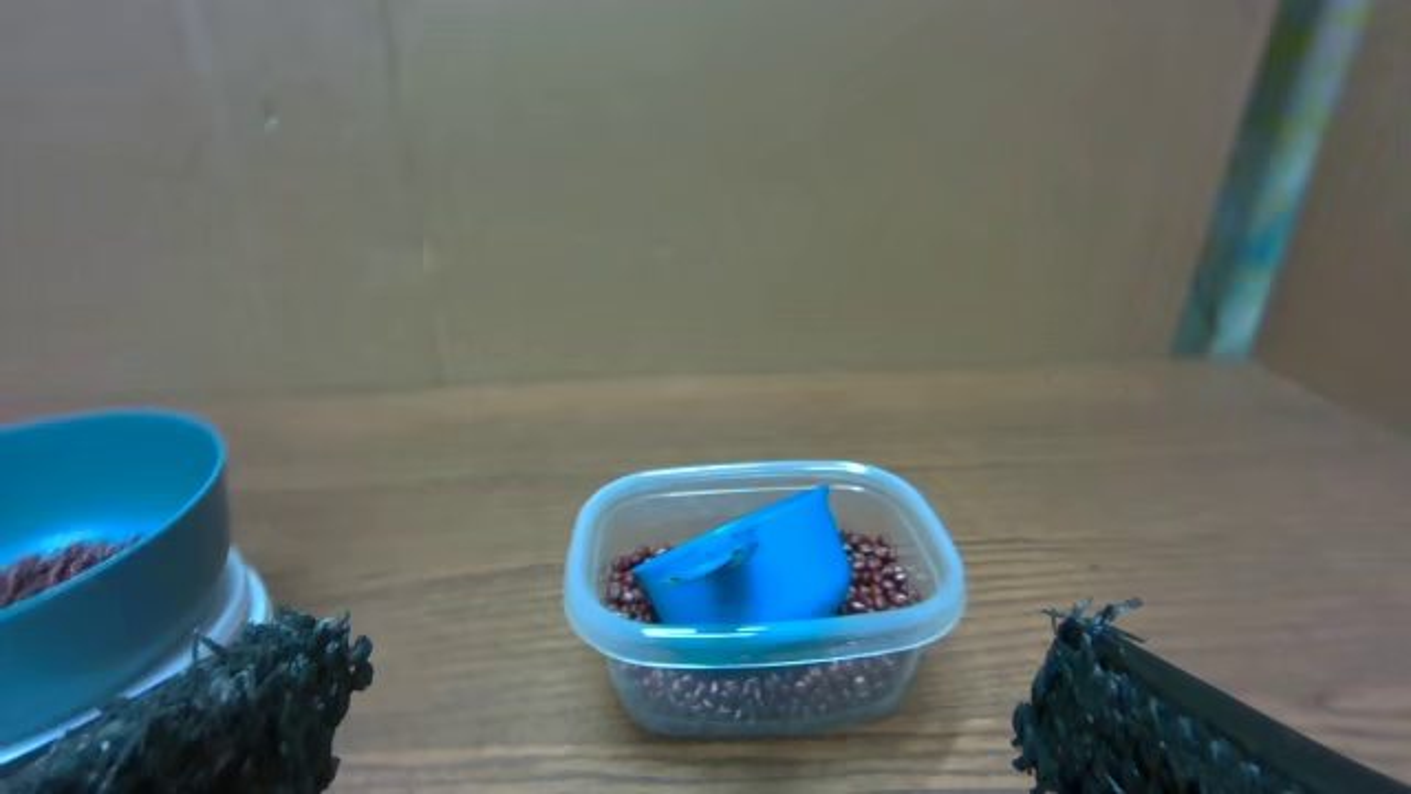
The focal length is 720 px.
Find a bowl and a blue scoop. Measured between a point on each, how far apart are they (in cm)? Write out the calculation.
Bowl: pixel (790, 676), depth ~ 27.1 cm
Blue scoop: pixel (761, 572), depth ~ 26.5 cm
Offset across the image ~ 4.3 cm
Depth offset = 27.1 - 26.5 = 0.6 cm
Distance = sqrt(offset across the image**2 + depth offset**2) = sqrt(4.3**2 + 0.6**2) = 4.3 cm
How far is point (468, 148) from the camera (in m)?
0.549
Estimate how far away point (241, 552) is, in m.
0.417
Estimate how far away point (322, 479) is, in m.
0.490
